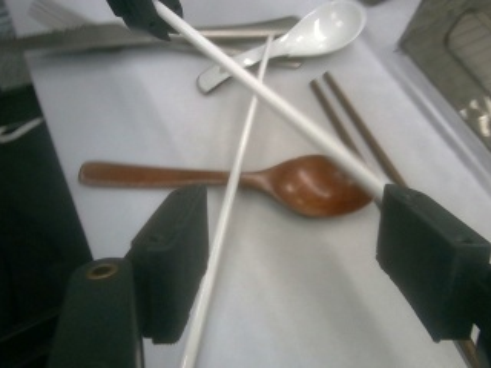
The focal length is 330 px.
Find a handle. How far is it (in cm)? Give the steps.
Location: (100, 174)
Endpoints: (80, 172), (221, 183)
Apparent span = sqrt((221 - 80)^2 + (183 - 172)^2) = 141 px
True span: about 8.6 cm
Depth = focal length * true span / apparent span = 330 * 8.6 / 141 = 20.1 cm
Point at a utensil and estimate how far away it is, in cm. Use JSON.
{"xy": [330, 26], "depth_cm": 25.4}
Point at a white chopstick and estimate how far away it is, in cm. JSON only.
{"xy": [200, 318], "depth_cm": 18.3}
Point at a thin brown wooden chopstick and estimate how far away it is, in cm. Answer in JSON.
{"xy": [388, 167], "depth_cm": 22.5}
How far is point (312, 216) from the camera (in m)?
0.21
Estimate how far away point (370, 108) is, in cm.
24.5
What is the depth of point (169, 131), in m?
0.23
